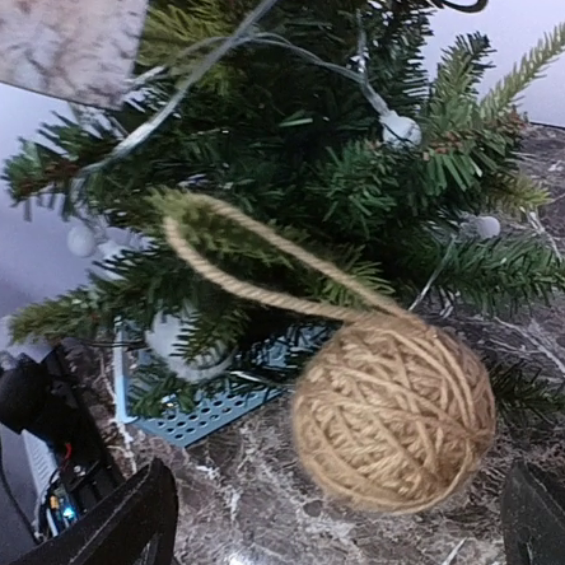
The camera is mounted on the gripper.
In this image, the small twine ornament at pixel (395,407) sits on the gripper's right.
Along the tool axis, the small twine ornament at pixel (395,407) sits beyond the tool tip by 0.3 inches.
